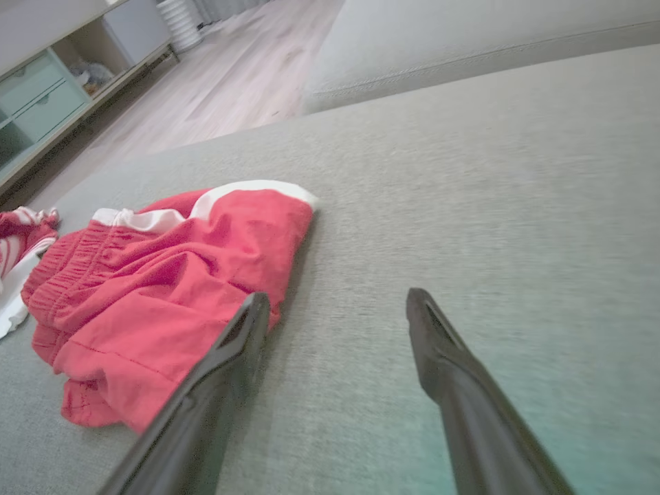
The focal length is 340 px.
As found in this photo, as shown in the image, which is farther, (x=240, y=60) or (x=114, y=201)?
(x=240, y=60)

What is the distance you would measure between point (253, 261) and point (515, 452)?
0.139m

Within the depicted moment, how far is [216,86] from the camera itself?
1.948 m

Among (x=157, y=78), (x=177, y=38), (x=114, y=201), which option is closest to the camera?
(x=114, y=201)

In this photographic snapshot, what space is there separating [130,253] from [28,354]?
143 mm

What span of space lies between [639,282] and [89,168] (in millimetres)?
2175

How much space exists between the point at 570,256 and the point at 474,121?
13.7 centimetres

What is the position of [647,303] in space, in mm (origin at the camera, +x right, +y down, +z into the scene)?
(128, 22, 131)

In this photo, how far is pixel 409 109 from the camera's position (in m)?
0.301

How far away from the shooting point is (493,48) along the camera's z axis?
1.432 ft

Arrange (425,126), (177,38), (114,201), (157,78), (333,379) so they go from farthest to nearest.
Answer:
(177,38), (157,78), (114,201), (425,126), (333,379)

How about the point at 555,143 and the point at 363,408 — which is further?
the point at 555,143

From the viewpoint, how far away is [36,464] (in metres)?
0.190

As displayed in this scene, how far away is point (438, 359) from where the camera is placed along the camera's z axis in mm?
81

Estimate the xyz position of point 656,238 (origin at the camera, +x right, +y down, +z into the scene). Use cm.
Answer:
(14.6, -0.4, 14.7)

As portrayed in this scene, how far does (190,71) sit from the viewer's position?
2.402 metres

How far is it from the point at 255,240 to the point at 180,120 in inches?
72.61

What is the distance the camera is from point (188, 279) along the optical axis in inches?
6.68

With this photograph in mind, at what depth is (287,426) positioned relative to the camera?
0.493 feet

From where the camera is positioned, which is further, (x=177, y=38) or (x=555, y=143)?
(x=177, y=38)

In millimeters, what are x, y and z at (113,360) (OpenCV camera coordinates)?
(-98, 51, 149)

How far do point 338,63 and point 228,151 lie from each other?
26.8cm

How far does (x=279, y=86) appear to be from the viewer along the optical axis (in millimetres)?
1616
